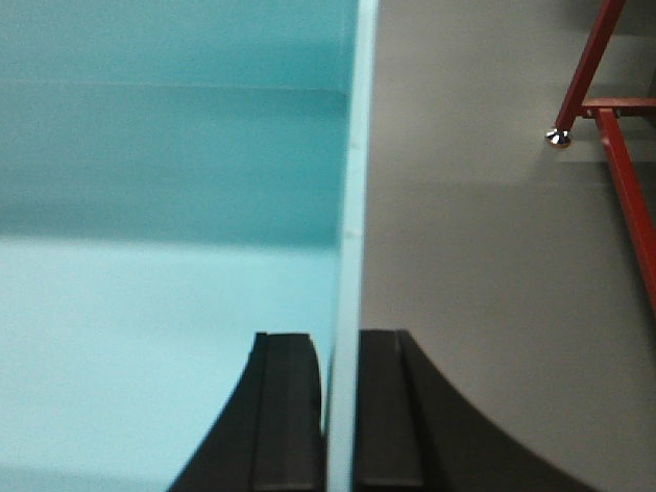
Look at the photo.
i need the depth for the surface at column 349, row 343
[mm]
The surface at column 349, row 343 sits about 102 mm away.
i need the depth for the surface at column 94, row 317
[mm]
The surface at column 94, row 317 sits about 198 mm away.
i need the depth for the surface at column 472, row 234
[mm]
The surface at column 472, row 234 sits about 1471 mm away.
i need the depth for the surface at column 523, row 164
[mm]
The surface at column 523, row 164 sits about 1613 mm away.
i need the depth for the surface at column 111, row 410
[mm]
The surface at column 111, row 410 sits about 183 mm away.
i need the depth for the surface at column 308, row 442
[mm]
The surface at column 308, row 442 sits about 82 mm away.
